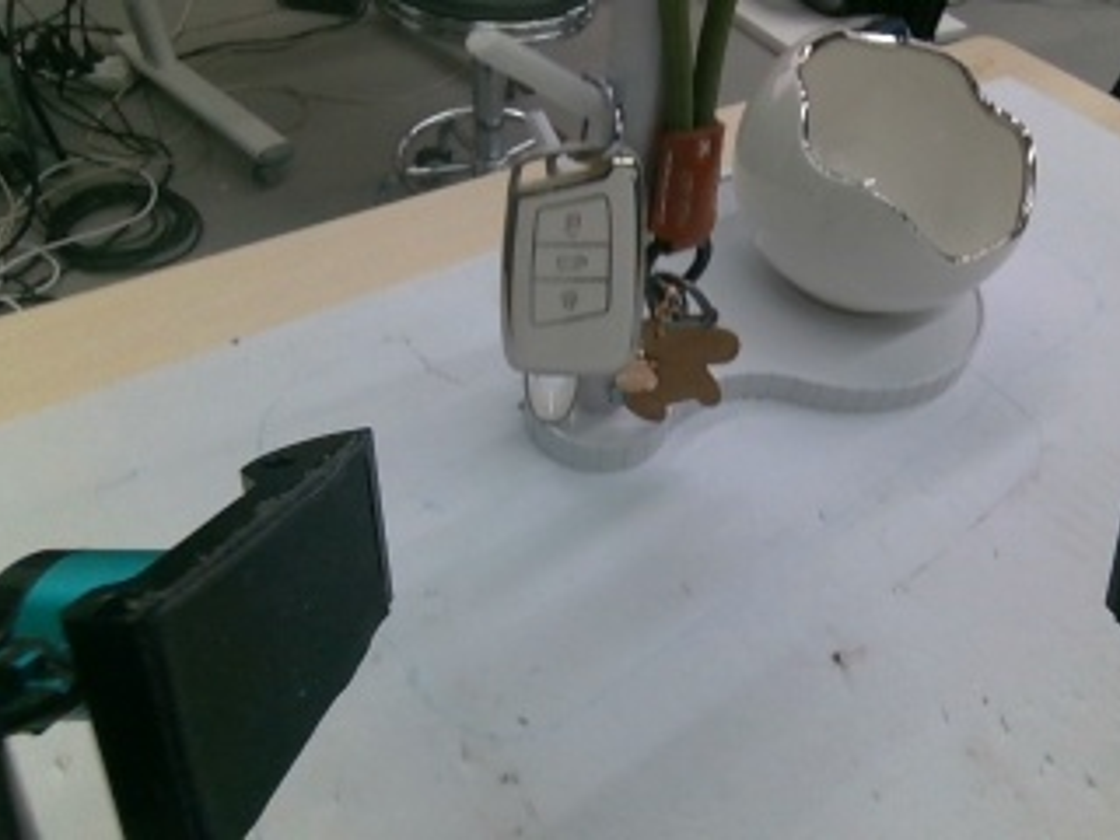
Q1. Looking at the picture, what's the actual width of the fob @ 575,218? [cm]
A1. 3.9 centimetres

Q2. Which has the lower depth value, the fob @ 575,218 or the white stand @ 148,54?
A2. the fob

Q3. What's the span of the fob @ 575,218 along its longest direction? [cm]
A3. 5.9 centimetres

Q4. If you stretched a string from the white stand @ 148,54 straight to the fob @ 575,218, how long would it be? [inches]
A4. 67.5 inches

